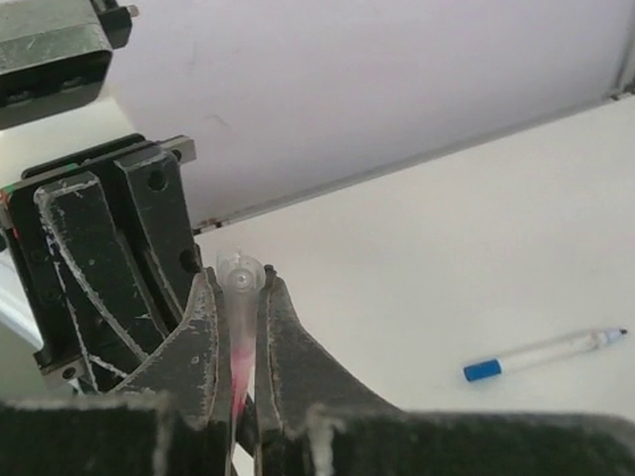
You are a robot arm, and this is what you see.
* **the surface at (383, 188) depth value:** 77.6 centimeters.
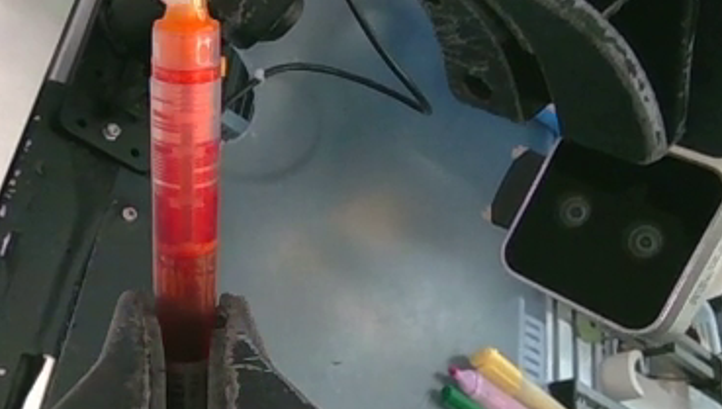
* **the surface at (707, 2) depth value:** 16.0 centimeters.
